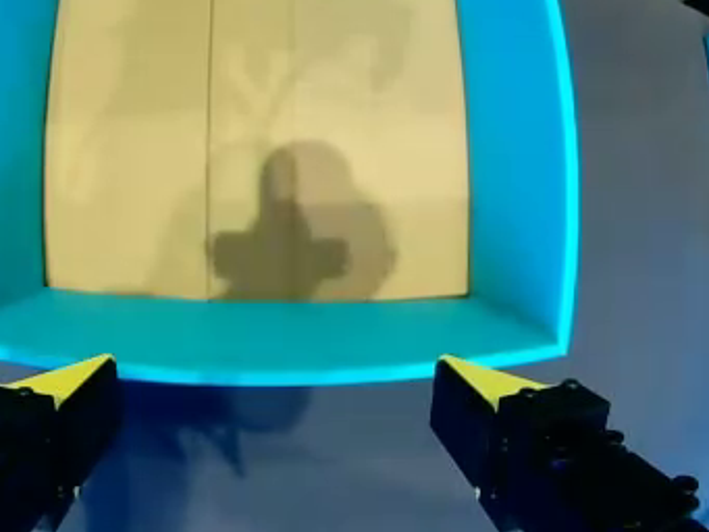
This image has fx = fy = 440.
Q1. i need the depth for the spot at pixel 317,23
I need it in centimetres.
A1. approximately 31.3 cm

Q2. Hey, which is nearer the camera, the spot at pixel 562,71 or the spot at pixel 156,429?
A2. the spot at pixel 562,71

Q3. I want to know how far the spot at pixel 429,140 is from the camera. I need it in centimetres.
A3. approximately 34.5 cm

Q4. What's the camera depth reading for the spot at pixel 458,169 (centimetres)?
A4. approximately 35.3 cm

